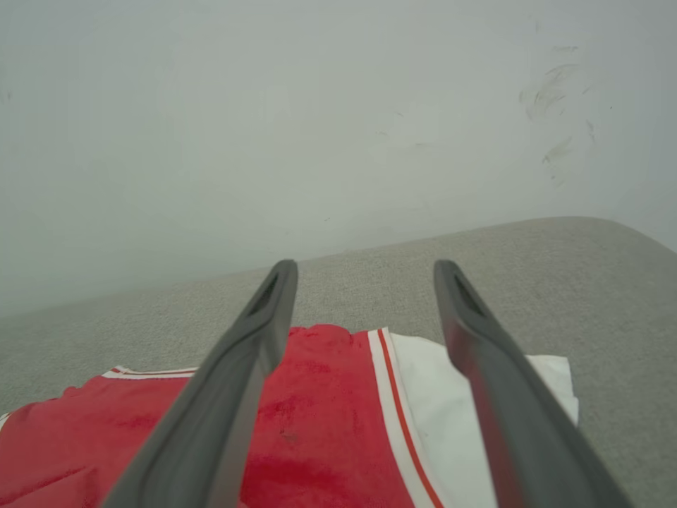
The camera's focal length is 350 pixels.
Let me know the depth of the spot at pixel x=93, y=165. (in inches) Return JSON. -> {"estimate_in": 20.1}
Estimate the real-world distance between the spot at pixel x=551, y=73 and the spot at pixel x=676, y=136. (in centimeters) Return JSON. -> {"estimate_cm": 25.1}
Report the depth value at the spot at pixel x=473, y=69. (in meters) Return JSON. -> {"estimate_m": 0.446}
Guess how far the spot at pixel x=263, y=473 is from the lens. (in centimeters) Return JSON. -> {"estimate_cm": 18.4}
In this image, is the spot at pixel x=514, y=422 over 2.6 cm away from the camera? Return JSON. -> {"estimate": true}
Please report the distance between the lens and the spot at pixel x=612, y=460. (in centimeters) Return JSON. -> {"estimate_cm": 16.5}
